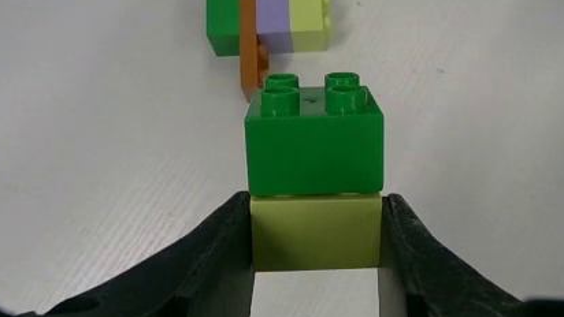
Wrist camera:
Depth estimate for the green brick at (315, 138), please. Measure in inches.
4.7 in
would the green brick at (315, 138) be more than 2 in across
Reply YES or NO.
NO
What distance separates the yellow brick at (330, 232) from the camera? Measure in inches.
5.0 in
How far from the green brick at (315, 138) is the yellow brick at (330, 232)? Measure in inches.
0.9 in
